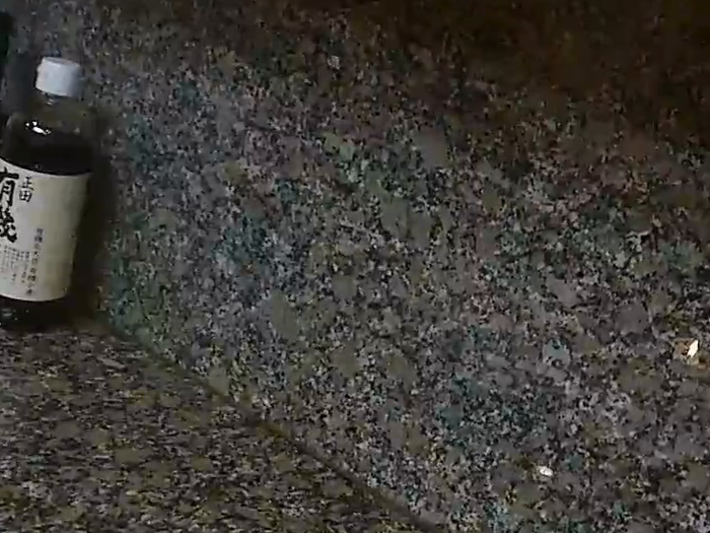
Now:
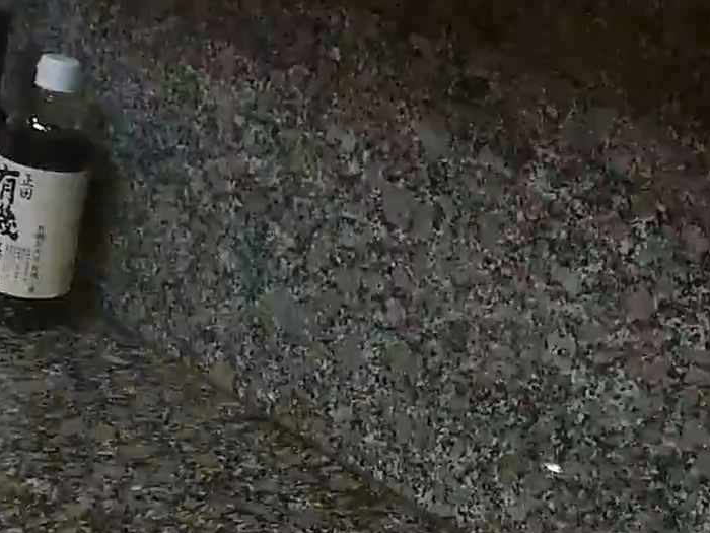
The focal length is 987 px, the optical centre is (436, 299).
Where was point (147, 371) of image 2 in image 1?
[143, 374]
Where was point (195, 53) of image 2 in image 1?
[195, 59]
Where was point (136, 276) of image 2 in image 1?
[133, 280]
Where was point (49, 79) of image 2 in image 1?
[49, 82]
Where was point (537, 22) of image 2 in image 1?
[536, 36]
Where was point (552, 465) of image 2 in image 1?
[545, 475]
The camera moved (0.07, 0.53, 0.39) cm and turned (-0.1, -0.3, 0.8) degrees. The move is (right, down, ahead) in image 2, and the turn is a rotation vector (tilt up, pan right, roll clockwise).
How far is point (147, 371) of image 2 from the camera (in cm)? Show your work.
In image 1: (143, 374)
Lens distortion: small
Corrected for the turn = (143, 374) rotated by (0.1, 0.3, -0.8) degrees = (150, 376)
Disparity in y = 376 − 371 = 5 px, too small to triangulate
Depth ≈ 73.2 cm
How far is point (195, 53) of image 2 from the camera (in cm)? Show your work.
In image 1: (195, 59)
Lens distortion: small
Corrected for the turn = (195, 59) rotated by (0.1, 0.3, -0.8) degrees = (197, 61)
Disparity in y = 61 − 53 = 8 px, too small to triangulate
Depth ≈ 70.8 cm
